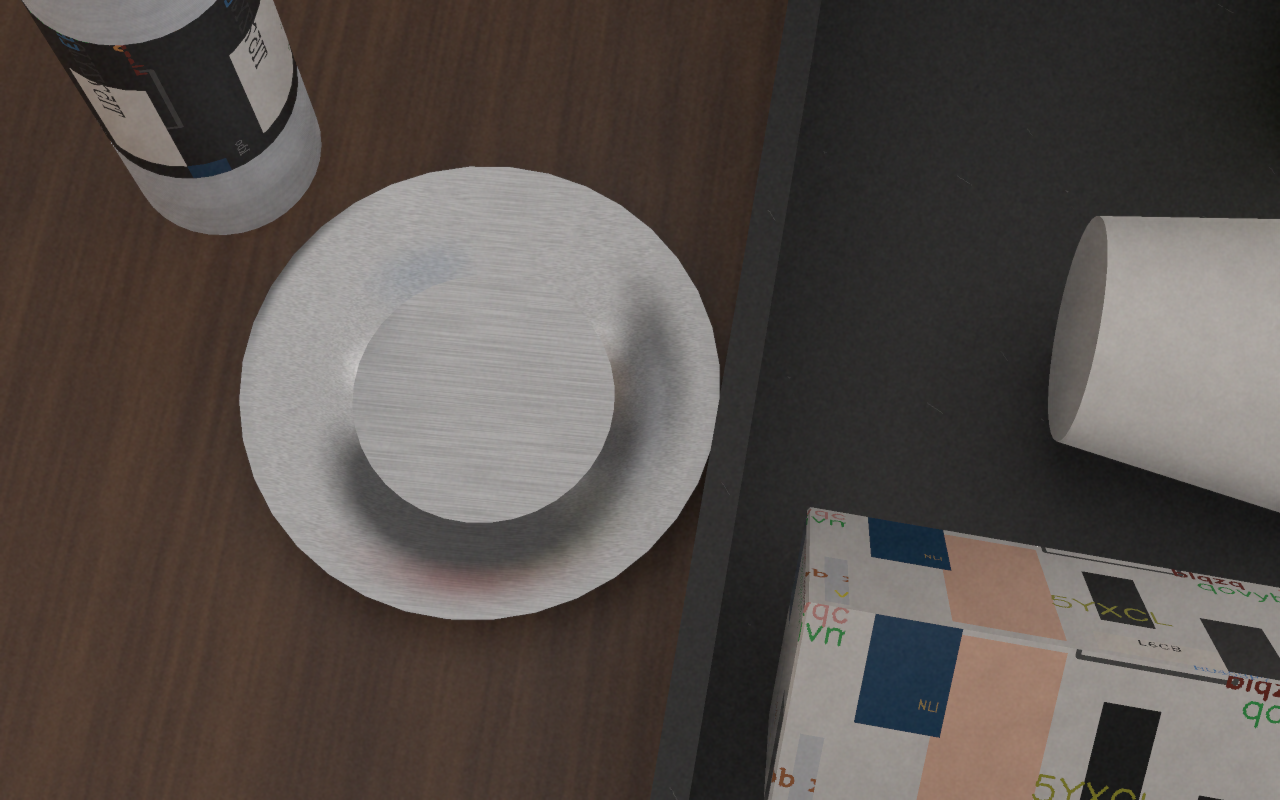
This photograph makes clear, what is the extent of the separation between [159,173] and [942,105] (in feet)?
0.803

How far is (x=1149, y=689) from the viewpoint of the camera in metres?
0.400

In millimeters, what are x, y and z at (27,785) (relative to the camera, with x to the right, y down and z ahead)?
(-173, 109, 482)

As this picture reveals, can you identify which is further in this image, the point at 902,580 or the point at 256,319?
the point at 256,319

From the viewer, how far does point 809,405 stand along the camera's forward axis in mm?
516

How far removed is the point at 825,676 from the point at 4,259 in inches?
11.64

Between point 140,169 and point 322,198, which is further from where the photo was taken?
point 322,198

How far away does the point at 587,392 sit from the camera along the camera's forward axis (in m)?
0.516

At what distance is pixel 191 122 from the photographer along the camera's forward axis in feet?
1.540

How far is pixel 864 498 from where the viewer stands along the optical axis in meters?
0.507

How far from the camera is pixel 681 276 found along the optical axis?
1.692 ft

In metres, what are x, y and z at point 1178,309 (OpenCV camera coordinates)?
(0.139, -0.023, 0.441)

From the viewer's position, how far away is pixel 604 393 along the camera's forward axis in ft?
1.693

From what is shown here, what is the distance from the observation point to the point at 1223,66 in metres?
0.553

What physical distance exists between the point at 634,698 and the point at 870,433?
0.106m

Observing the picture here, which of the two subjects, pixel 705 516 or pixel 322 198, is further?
pixel 322 198

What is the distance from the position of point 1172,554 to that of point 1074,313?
0.262ft

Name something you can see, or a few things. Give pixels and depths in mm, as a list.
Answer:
- plate (479, 393): 516 mm
